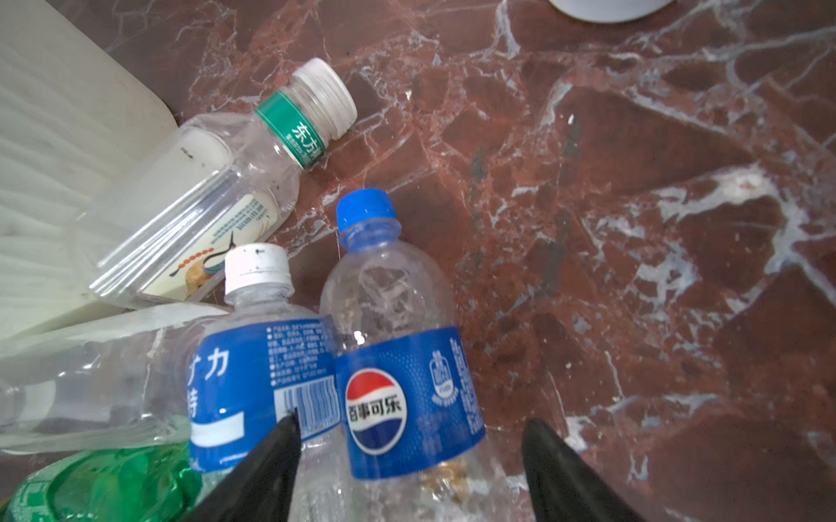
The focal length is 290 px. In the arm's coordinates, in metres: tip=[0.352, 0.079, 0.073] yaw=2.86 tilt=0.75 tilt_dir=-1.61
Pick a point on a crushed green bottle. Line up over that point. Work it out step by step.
Crushed green bottle: at (140, 484)
Where the gripper would land: (408, 425)
Offset right in the image ≈ -0.126 m
Offset up in the image ≈ -0.031 m
Image right, in the arm's axes = (cos(yaw), sin(yaw)) = (cos(2.86), sin(2.86)) = (-0.961, 0.278)
Image up, in the arm's axes = (-sin(yaw), cos(yaw)) = (-0.278, -0.961)
Move = offset right * image right + offset up * image up = -0.126 * (-0.961, 0.278) + (-0.031) * (-0.278, -0.961) = (0.130, -0.005) m
Goal = tip + move = (0.352, 0.079) + (0.130, -0.005) = (0.482, 0.074) m
Length of the move = sqrt(0.130^2 + (-0.005)^2) = 0.130 m
Lined up before moving (within 0.02 m)? 0.130 >= 0.02, so no
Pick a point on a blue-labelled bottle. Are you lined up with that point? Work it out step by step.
Blue-labelled bottle: at (262, 361)
Where the gripper would land: (408, 425)
Offset right in the image ≈ -0.058 m
Offset up in the image ≈ 0.020 m
Image right, in the arm's axes = (cos(yaw), sin(yaw)) = (cos(2.86), sin(2.86)) = (-0.961, 0.278)
Image up, in the arm's axes = (-sin(yaw), cos(yaw)) = (-0.278, -0.961)
Move = offset right * image right + offset up * image up = -0.058 * (-0.961, 0.278) + 0.020 * (-0.278, -0.961) = (0.050, -0.035) m
Goal = tip + move = (0.352, 0.079) + (0.050, -0.035) = (0.402, 0.044) m
Length of the move = sqrt(0.050^2 + (-0.035)^2) = 0.061 m
Lined up (within 0.02 m)? 0.061 >= 0.02, so no
